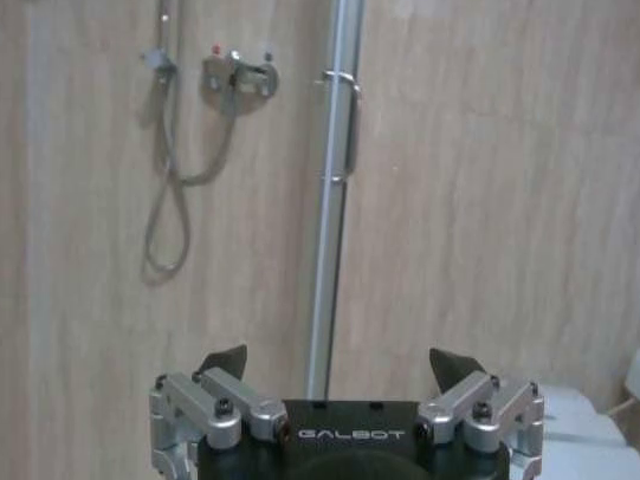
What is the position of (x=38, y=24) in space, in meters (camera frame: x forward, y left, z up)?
(1.037, 0.768, 0.442)

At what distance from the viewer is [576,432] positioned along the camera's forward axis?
995 millimetres

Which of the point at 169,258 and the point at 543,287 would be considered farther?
the point at 543,287

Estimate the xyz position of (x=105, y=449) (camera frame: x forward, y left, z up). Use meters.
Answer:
(1.187, 0.656, -0.481)

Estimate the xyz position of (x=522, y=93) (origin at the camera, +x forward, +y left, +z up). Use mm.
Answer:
(1163, -617, 336)

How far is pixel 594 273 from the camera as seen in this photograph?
1.25 metres

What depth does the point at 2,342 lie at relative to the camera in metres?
1.03

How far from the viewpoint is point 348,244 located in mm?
1170

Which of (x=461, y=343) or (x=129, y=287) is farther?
(x=461, y=343)

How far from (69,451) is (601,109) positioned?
1.82m

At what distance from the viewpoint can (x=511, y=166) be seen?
118.9cm

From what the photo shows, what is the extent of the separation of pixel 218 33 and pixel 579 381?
1.42 metres

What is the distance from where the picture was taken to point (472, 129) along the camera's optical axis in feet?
3.83

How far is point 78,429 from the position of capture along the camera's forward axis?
3.843ft

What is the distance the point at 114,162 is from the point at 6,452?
0.67m

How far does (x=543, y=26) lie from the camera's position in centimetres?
114.0

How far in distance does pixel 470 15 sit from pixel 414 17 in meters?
0.17

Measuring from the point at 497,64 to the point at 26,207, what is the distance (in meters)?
1.40

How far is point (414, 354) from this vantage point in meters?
1.24

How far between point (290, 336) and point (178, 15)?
766 mm
